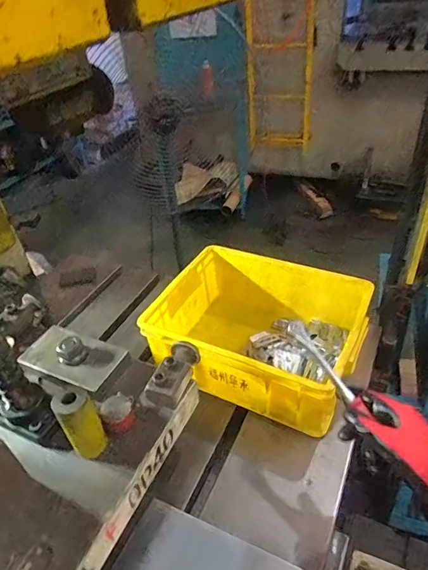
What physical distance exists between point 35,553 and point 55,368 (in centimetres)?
23.2

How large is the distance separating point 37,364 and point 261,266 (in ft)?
1.470

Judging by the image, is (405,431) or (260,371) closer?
(405,431)

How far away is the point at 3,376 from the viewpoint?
498 millimetres

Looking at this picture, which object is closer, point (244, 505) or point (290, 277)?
point (244, 505)

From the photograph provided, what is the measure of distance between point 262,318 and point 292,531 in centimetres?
44.5

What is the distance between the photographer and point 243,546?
1.744 ft

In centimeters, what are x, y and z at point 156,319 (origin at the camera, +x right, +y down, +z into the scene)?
(-10.6, 6.3, 75.2)

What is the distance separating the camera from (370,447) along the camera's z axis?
17.91 inches

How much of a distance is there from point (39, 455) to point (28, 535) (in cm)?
9.3

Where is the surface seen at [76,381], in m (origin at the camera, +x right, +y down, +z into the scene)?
(-0.193, 0.136, 0.581)

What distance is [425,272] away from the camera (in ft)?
2.683

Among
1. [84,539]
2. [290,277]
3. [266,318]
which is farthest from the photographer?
[266,318]

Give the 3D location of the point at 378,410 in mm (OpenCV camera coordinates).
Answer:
(191, 145, 477)

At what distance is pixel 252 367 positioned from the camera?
608 millimetres

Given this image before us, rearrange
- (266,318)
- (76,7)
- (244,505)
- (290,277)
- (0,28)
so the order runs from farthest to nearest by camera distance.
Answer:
1. (266,318)
2. (290,277)
3. (244,505)
4. (76,7)
5. (0,28)

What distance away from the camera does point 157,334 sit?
0.689m

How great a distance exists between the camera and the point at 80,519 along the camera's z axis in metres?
0.451

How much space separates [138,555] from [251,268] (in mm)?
524

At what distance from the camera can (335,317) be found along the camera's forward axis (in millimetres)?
813

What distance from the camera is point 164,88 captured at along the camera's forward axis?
1484 millimetres

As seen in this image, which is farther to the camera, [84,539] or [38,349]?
[38,349]

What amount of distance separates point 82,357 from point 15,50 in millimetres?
521
